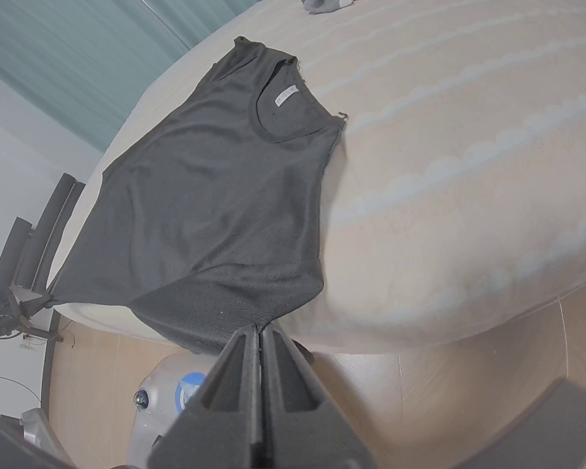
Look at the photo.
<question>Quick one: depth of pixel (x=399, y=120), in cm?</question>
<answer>15.7 cm</answer>
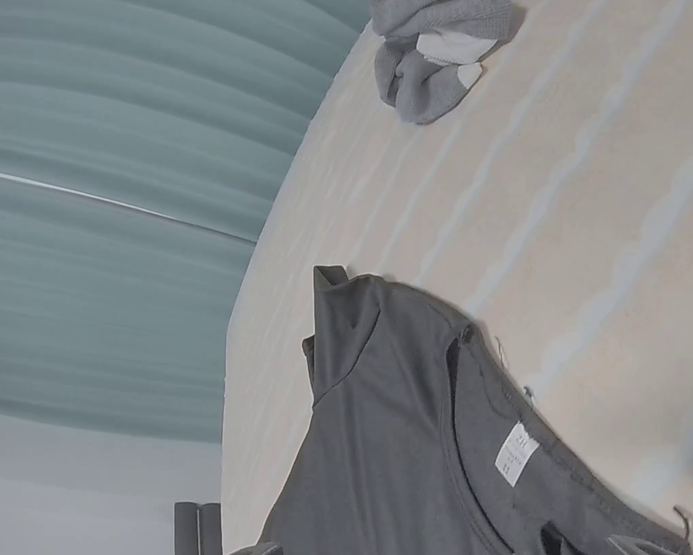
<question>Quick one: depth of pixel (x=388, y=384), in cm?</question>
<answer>28.6 cm</answer>
